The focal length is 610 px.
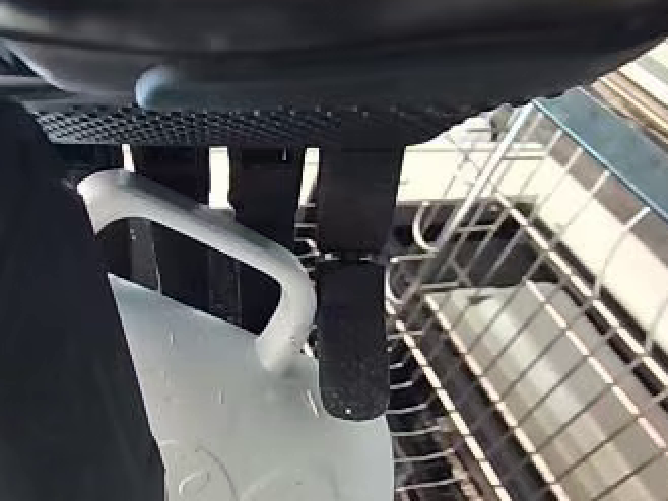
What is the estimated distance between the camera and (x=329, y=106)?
66 mm

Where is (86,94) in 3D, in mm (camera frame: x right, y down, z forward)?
(-26, -17, 61)

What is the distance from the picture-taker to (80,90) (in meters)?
0.059

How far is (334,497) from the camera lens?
0.145m

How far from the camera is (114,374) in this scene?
0.071m

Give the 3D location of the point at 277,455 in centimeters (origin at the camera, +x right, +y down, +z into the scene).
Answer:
(-1.3, 4.6, 14.0)

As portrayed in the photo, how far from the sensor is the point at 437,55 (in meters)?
0.060

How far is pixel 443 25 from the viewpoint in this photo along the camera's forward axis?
0.186 ft

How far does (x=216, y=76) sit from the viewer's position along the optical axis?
58 mm

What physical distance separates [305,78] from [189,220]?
7.3 cm

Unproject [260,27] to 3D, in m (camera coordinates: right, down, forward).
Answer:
(-0.007, -0.020, 0.054)

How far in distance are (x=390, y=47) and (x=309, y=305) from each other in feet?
0.299

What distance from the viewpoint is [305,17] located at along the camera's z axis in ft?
0.176

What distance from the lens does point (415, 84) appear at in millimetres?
63
